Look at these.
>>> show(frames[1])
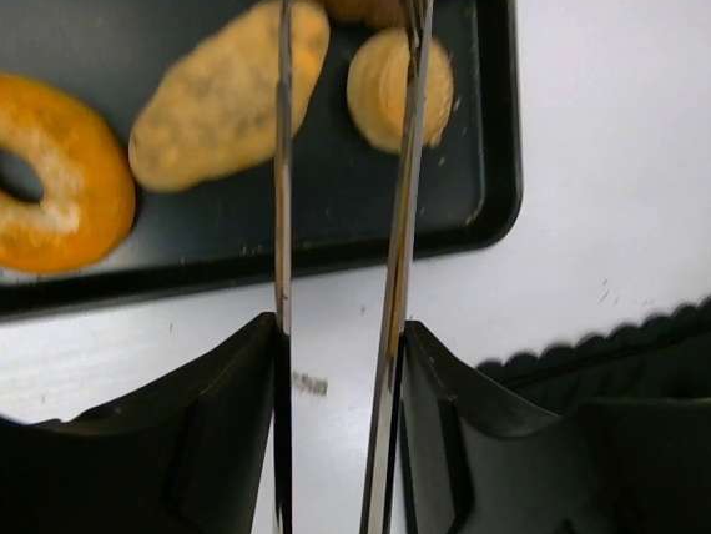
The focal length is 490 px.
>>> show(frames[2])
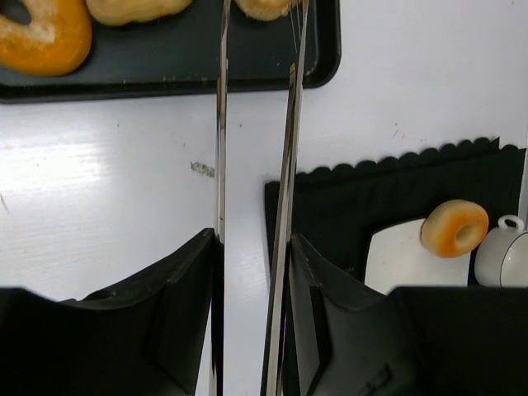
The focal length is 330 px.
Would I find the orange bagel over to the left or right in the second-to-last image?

left

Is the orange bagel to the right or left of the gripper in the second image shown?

right

